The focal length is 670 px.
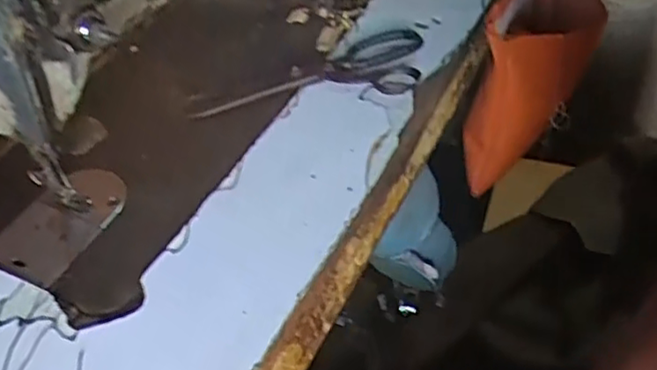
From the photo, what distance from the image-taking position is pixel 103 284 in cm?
40.9

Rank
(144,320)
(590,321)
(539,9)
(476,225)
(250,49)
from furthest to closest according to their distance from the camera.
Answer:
1. (476,225)
2. (590,321)
3. (539,9)
4. (250,49)
5. (144,320)

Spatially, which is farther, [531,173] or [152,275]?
[531,173]

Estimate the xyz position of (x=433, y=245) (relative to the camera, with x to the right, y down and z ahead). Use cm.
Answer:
(9.8, 5.6, 62.3)

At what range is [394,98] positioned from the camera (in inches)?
19.47

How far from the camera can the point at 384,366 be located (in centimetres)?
109.4

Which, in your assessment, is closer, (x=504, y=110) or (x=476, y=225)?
(x=504, y=110)

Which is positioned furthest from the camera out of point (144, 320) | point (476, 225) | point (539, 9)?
point (476, 225)

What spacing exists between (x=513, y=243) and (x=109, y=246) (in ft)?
1.98

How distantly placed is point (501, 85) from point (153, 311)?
1.334 ft

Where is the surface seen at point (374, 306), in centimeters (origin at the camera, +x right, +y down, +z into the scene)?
(8.3, 21.7, 119.4)

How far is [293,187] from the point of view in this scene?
444 mm

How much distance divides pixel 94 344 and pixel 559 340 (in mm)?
625

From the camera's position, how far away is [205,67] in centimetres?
57.8

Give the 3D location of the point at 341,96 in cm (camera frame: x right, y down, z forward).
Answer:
(1.0, -6.7, 50.3)

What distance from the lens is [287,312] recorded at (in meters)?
0.37

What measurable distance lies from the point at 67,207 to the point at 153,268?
0.307 feet

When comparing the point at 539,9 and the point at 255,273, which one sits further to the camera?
the point at 539,9

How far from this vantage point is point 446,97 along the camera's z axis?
52.2cm

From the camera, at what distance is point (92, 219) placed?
0.45 meters

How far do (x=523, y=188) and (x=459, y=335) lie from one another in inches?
11.37

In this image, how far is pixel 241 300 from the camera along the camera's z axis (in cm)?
38.4

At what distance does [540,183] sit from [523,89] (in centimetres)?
42.5
